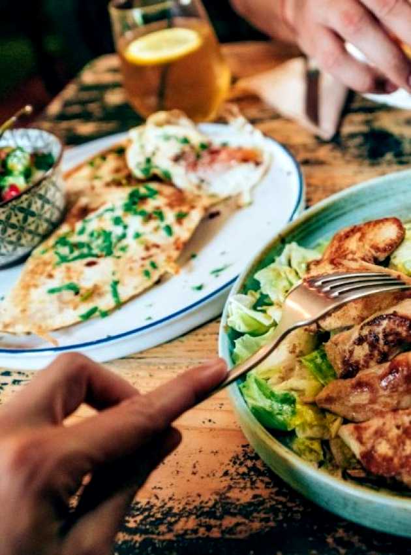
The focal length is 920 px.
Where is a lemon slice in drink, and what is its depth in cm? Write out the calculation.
Position in the image: (162, 46)
Edge pixels: (124, 55), (200, 37)
Span in pixels = √((200 − 124)² + (55 − 37)²) = 78 px
Real span ≈ 6.6 cm
Distance = focal length × real span ÷ span in pixels = 920 × 6.6 ÷ 78 = 77.8 cm
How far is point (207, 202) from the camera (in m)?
0.683
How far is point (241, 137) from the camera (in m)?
0.751
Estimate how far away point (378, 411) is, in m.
0.444
